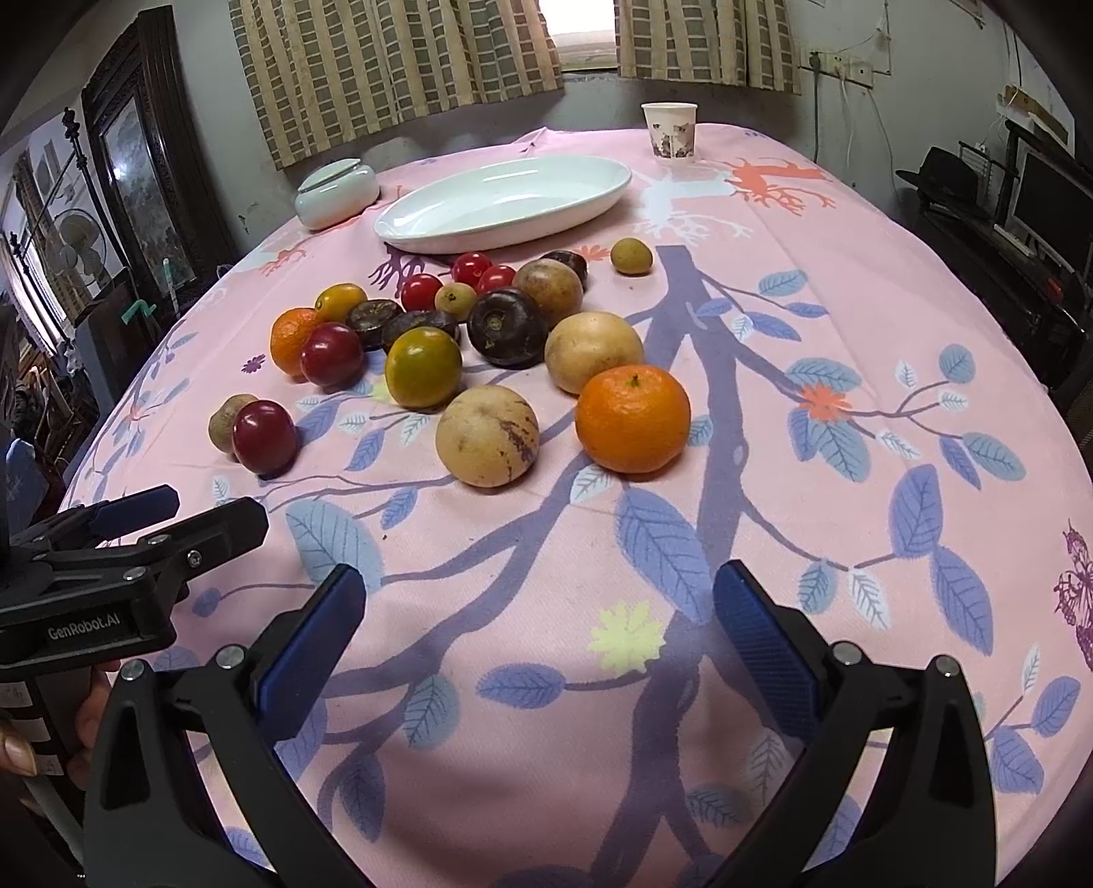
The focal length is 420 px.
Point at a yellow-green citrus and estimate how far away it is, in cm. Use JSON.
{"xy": [422, 367], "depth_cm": 18.6}
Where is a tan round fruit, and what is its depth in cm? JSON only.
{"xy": [487, 436], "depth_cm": 15.0}
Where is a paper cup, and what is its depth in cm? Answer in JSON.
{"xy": [670, 128], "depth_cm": 38.5}
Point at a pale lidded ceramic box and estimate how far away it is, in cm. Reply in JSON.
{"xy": [337, 188], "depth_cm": 47.1}
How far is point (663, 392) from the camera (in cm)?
14.5
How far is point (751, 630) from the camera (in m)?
0.084
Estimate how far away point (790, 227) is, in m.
0.268
